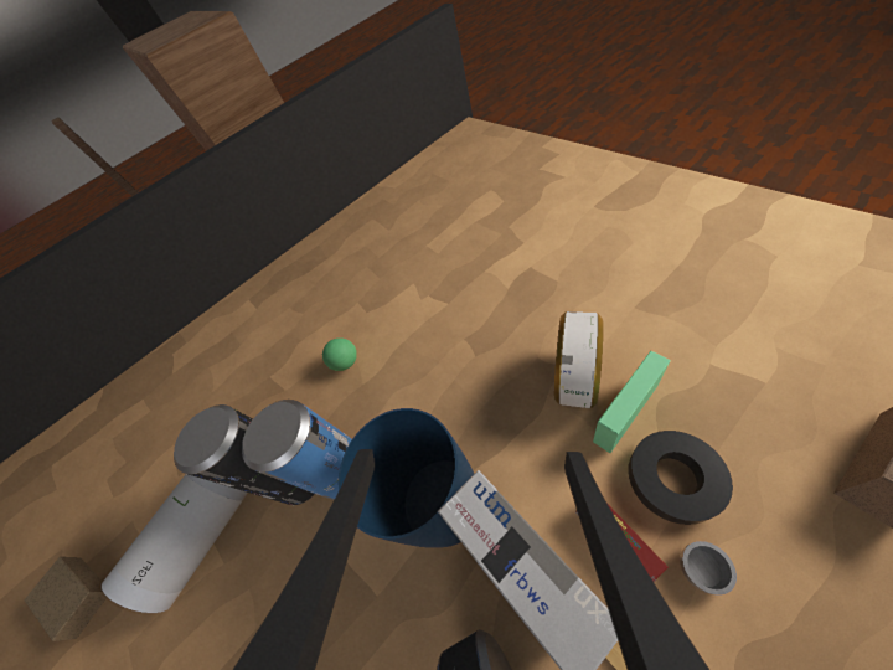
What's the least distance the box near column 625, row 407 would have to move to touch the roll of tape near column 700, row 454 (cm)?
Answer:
1.3
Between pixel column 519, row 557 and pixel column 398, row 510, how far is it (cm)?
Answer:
17.4
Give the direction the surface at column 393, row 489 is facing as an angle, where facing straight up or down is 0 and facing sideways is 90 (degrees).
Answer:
86
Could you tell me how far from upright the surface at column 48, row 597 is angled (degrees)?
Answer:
90
